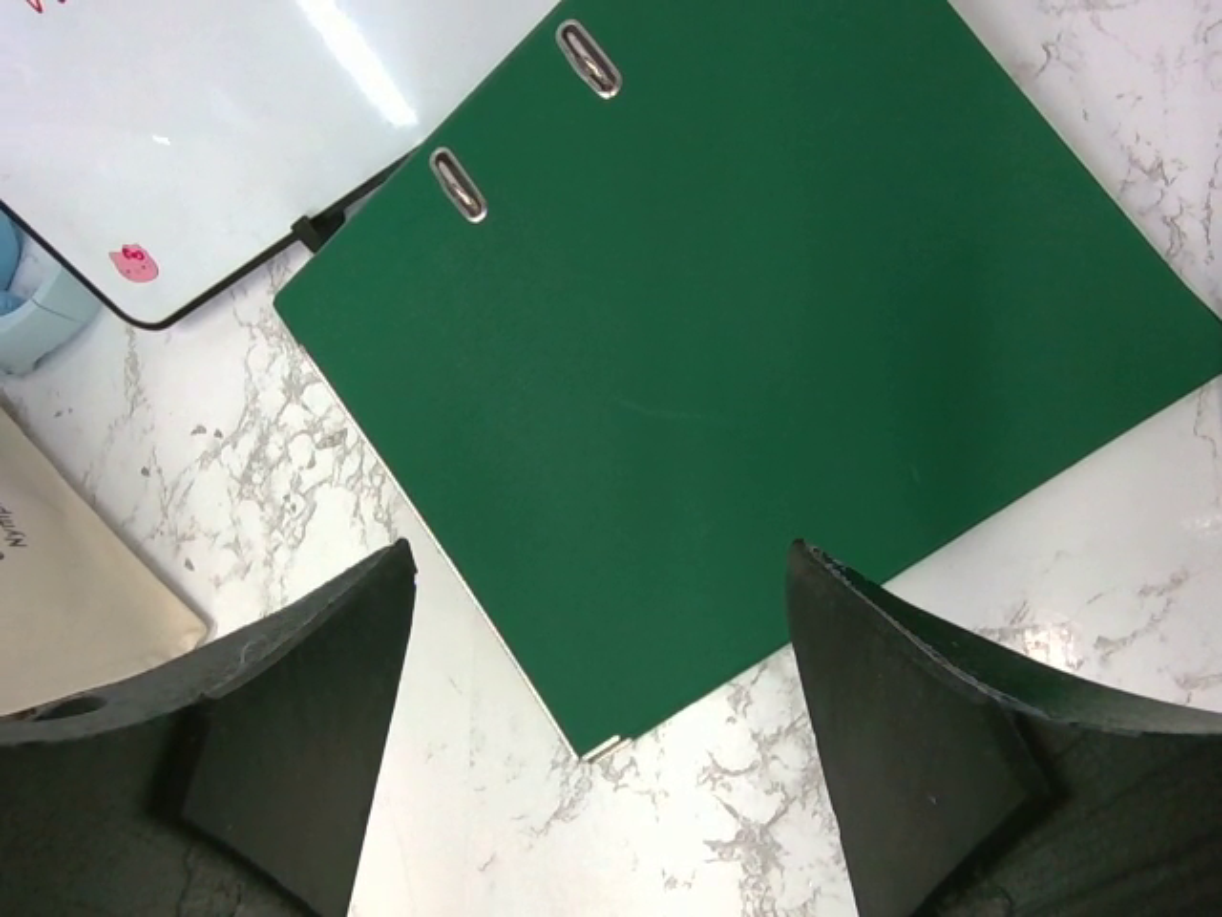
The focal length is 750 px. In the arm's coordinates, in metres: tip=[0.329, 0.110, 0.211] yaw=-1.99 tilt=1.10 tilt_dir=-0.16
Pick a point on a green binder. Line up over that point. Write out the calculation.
Green binder: at (757, 276)
Going straight down, the gripper lands at: (804, 576)
Error right in the picture: about -0.005 m
Error up in the picture: about 0.122 m
Picture right, in the arm's axes = (cos(yaw), sin(yaw)) = (cos(-1.99), sin(-1.99)) = (-0.407, -0.913)
Picture up, in the arm's axes = (-sin(yaw), cos(yaw)) = (0.913, -0.407)
Move = error right * picture right + error up * picture up = -0.005 * (-0.407, -0.913) + 0.122 * (0.913, -0.407) = (0.113, -0.045) m
Target = tip + move = (0.329, 0.110) + (0.113, -0.045) = (0.442, 0.065) m
Distance to move = sqrt(0.113^2 + (-0.045)^2) = 0.122 m
Lined up to begin with (within 0.02 m)? 0.122 >= 0.02, so no
